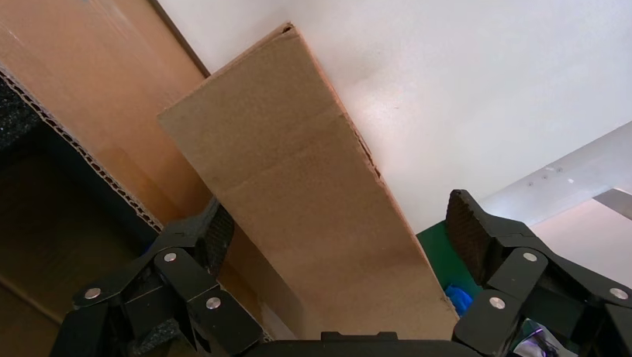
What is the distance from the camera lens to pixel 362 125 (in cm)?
38.1

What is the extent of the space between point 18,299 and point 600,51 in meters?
0.67

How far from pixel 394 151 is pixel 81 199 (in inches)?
15.63

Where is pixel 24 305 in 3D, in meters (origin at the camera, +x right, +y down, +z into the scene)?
(-0.303, 0.132, 0.343)

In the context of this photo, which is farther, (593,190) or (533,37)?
(593,190)

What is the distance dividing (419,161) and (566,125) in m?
0.18

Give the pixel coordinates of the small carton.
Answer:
[309,208]

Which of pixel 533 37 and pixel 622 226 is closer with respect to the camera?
pixel 533 37

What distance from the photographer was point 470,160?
0.42m

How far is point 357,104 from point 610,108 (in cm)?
30.6

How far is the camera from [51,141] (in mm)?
380

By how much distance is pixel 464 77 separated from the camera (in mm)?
364

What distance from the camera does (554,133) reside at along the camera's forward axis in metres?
0.41

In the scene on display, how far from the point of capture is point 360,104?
0.37 meters

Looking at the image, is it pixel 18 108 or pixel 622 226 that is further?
pixel 622 226

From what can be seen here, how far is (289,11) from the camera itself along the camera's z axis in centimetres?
31.7

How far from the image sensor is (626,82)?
1.263ft

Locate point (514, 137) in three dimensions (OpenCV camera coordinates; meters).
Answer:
(0.239, -0.050, 0.407)
